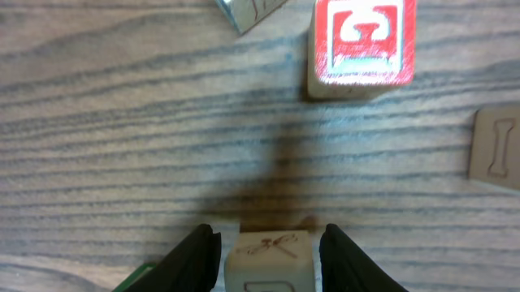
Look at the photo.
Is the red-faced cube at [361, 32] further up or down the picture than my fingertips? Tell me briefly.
The red-faced cube at [361, 32] is further up in the picture.
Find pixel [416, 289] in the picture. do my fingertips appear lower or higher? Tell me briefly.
The fingertips are higher in the picture.
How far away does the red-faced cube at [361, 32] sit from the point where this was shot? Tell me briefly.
Maybe 3.2 in.
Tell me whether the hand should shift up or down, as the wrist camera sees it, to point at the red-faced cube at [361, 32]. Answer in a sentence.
The gripper should go up.
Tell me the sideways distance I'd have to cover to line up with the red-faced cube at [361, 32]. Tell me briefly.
For the red-faced cube at [361, 32]: 1.3 in right.
